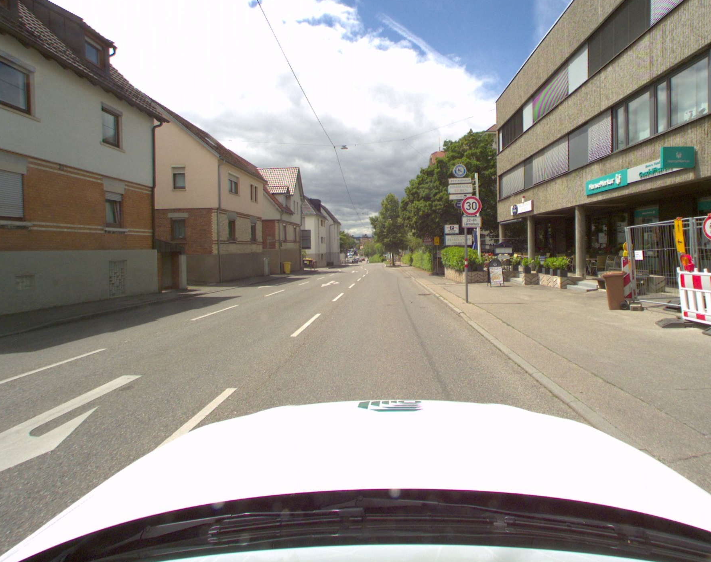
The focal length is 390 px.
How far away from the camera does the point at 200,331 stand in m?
8.66

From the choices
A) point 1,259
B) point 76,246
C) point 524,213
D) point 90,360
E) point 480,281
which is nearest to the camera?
point 90,360

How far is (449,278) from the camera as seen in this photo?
79.0 ft

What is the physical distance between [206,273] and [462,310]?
18.2m

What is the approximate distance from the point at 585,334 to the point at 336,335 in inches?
182

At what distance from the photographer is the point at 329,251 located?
249 ft

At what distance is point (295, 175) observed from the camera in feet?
139

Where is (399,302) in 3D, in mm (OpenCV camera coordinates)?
(1521, 694, 12961)

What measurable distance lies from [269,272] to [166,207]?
1130cm

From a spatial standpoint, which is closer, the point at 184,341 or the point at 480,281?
the point at 184,341

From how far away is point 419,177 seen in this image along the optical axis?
29521mm

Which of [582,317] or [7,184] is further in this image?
[7,184]

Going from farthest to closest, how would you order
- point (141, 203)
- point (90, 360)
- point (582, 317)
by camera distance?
point (141, 203) > point (582, 317) > point (90, 360)

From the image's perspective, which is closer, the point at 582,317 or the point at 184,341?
the point at 184,341

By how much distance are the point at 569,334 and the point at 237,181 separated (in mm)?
24486

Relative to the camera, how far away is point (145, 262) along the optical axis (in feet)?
55.1

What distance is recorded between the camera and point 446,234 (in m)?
29.4

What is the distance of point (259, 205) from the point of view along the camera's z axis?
1226 inches

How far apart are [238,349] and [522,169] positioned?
19144 millimetres

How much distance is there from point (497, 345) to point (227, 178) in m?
22.6

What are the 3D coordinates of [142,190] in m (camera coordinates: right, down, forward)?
(-8.79, -3.78, 16.72)

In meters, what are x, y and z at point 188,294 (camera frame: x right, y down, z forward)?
(-6.86, 0.52, 16.84)

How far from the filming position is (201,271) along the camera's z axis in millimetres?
24061
